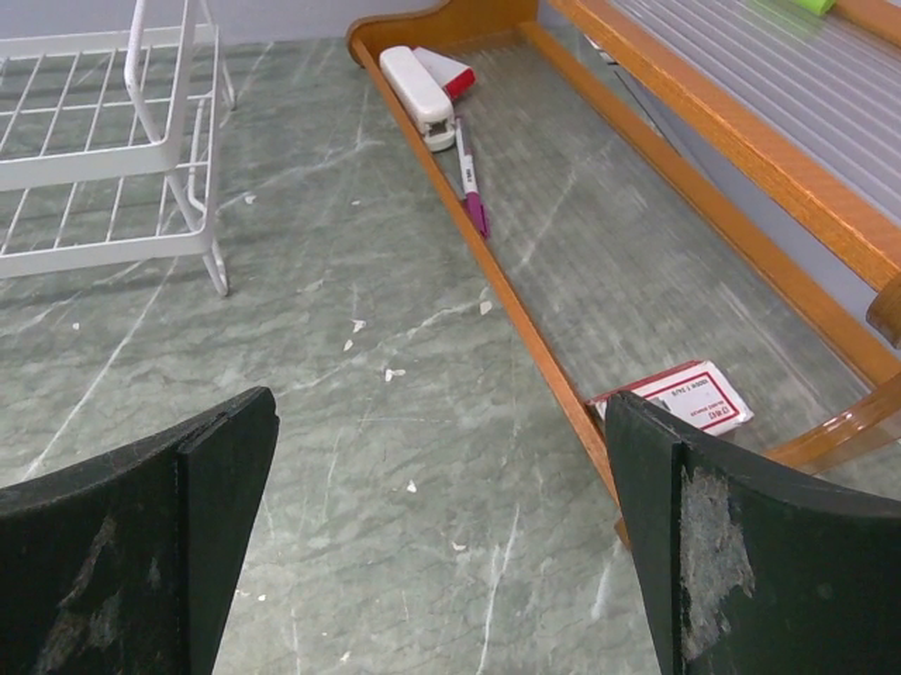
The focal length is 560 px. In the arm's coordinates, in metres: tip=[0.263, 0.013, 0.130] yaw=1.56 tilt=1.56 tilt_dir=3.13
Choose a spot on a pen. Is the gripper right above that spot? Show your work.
Pen: pixel (468, 168)
Going straight down, the gripper lands at: (449, 548)
Gap right in the image ≈ 0.010 m
Gap up in the image ≈ 0.271 m
Image right, in the arm's axes = (cos(yaw), sin(yaw)) = (cos(1.56), sin(1.56)) = (0.011, 1.000)
Image up, in the arm's axes = (-sin(yaw), cos(yaw)) = (-1.000, 0.011)
Move = gap right × image right + gap up × image up = 0.010 × (0.011, 1.000) + 0.271 × (-1.000, 0.011) = (-0.271, 0.013) m
Goal = tip + move = (0.263, 0.013) + (-0.271, 0.013) = (-0.008, 0.026) m
Length of the move = √((-0.271)² + 0.013²) = 0.271 m
Lined up (within 0.02 m)? 0.271 ≥ 0.02, so no
